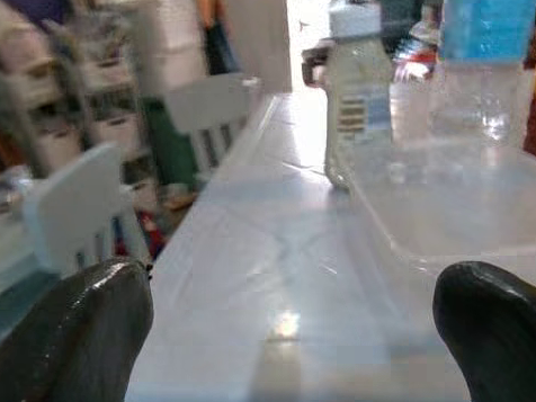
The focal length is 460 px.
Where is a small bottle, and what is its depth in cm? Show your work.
Position in the image: (360, 70)
Edge pixels: (325, 89), (388, 91)
Apparent size = √((388 - 325)² + (91 - 89)²) = 63 px
Physical size ≈ 5.0 cm
Depth = focal length × physical size / apparent size = 460 × 5.0 / 63 = 36.5 cm
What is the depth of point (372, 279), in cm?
27.6
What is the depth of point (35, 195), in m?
0.838
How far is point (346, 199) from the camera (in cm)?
38.6
